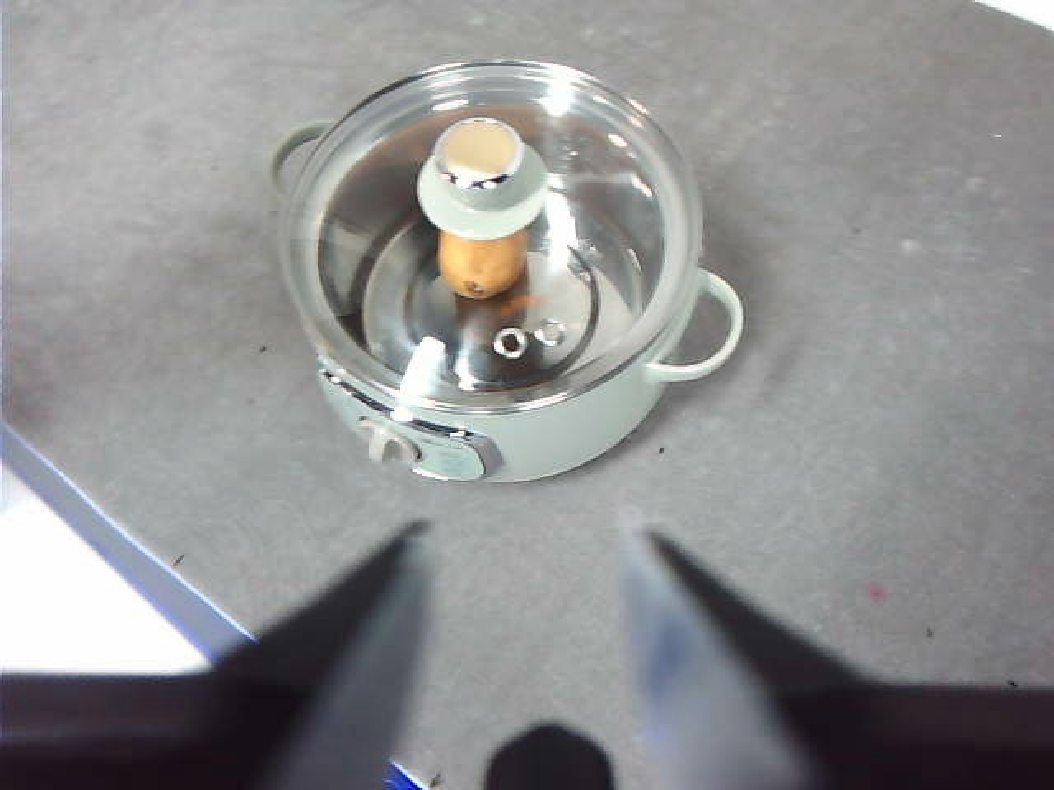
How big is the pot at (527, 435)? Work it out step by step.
Actual size ≈ 26.0 cm
Edge pixels: (426, 70), (576, 466)
Apparent size = √((576 − 426)² + (466 − 70)²) = 423 px
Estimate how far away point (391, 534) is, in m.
0.493
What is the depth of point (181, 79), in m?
0.659
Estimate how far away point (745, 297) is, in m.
0.557
